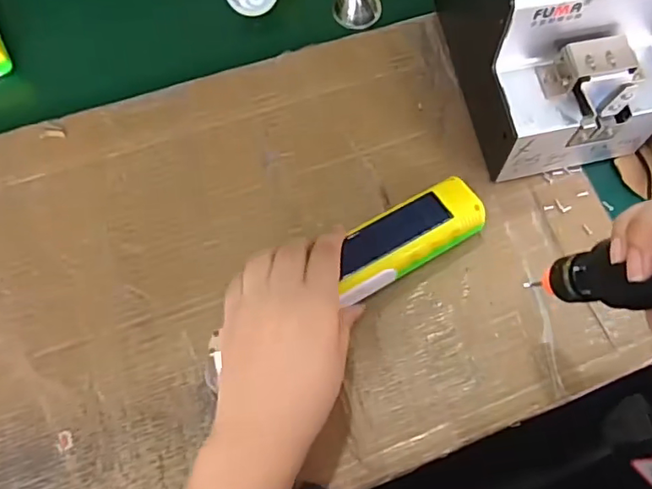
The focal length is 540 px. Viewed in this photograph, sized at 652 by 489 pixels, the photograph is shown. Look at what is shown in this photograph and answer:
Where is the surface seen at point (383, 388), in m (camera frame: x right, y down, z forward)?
(0.042, 0.098, 0.376)

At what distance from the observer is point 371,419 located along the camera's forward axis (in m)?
0.371

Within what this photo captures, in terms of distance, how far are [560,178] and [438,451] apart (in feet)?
0.736

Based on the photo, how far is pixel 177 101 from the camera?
1.491 feet

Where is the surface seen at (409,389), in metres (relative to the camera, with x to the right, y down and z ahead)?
(0.060, 0.099, 0.375)

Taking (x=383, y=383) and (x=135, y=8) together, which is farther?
(x=135, y=8)

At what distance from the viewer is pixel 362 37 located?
1.514ft

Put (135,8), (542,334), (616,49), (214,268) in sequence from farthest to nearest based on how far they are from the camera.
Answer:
(135,8) > (214,268) > (542,334) > (616,49)

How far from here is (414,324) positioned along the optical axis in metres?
0.388

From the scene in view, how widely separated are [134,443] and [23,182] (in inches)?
8.46

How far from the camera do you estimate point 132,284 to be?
417 millimetres

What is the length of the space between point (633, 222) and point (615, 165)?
0.746 feet

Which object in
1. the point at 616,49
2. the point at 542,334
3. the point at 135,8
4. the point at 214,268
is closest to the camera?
the point at 616,49

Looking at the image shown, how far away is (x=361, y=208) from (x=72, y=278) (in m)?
0.212

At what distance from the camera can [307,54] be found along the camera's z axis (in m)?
0.461

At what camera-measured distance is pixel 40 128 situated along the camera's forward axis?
1.495 ft

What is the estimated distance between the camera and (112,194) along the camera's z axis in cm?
44.2

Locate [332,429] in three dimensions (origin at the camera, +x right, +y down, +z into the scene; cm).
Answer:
(0.8, 12.2, 37.3)

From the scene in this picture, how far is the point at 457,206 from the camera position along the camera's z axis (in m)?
0.373

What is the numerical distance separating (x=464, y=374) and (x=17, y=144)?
0.380 metres

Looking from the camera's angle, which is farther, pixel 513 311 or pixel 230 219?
pixel 230 219

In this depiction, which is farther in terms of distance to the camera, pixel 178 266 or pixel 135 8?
pixel 135 8

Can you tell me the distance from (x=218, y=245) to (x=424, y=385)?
18.1 cm
